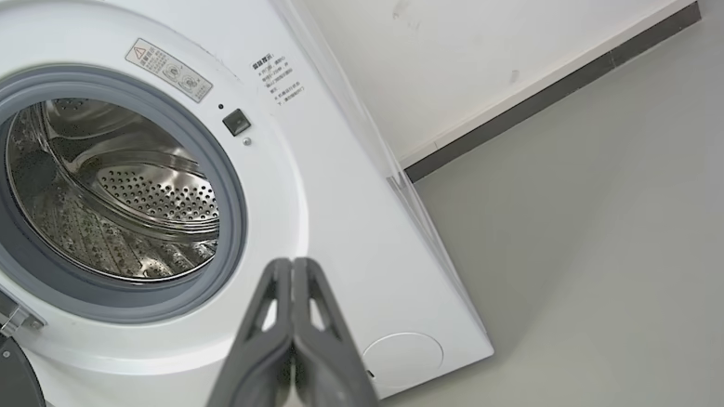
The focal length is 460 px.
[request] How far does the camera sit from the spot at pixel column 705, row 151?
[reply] 32 inches
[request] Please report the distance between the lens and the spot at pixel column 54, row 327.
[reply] 22 inches
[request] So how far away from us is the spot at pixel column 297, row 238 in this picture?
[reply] 21 inches
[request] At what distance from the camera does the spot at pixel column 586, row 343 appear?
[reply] 25 inches
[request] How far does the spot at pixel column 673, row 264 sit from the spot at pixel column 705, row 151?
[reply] 9 inches
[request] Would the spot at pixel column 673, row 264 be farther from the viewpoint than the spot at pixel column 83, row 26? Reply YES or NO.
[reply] YES
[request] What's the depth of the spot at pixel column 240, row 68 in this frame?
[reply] 17 inches
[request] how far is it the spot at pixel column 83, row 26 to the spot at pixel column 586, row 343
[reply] 27 inches
